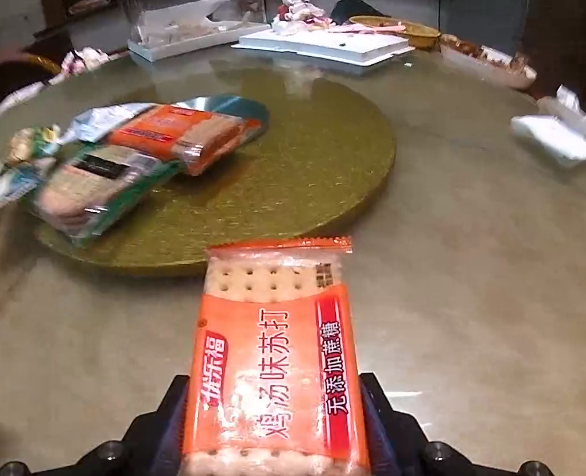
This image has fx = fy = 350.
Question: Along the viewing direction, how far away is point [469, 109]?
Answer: About 38.1 cm.

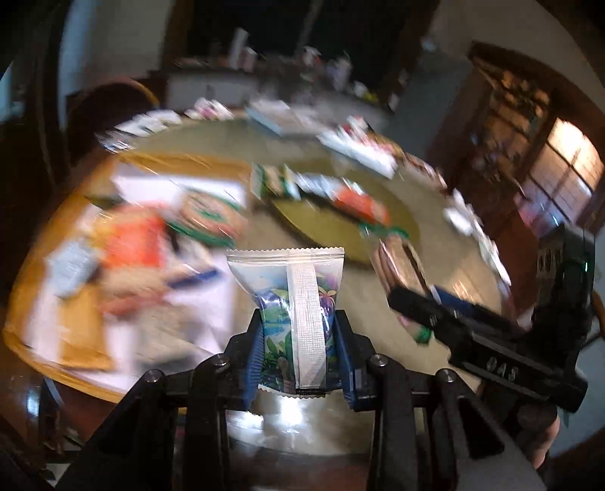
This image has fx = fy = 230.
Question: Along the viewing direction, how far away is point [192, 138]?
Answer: About 49.0 cm.

